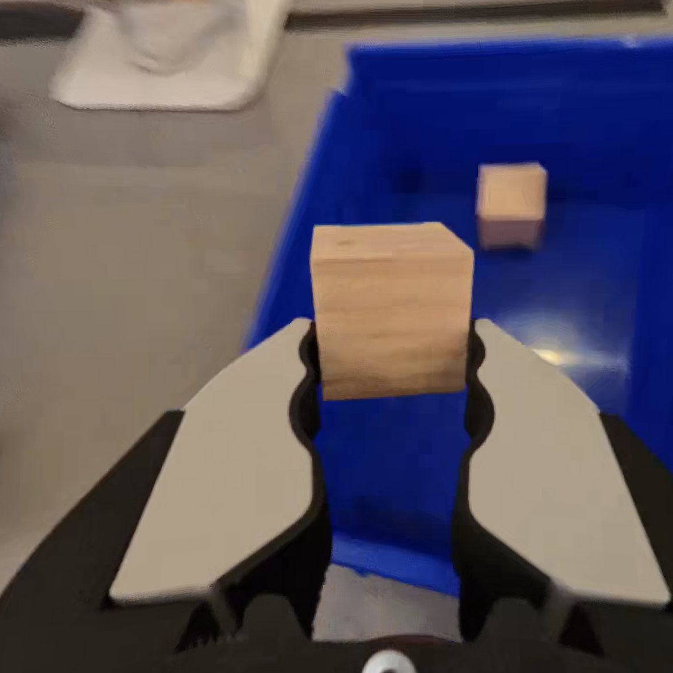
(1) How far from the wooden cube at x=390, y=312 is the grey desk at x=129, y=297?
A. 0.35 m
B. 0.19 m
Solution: A.
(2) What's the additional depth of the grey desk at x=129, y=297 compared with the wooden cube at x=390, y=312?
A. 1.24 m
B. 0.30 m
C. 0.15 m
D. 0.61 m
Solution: B.
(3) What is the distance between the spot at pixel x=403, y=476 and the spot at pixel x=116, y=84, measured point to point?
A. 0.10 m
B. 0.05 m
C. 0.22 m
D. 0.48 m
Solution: D.
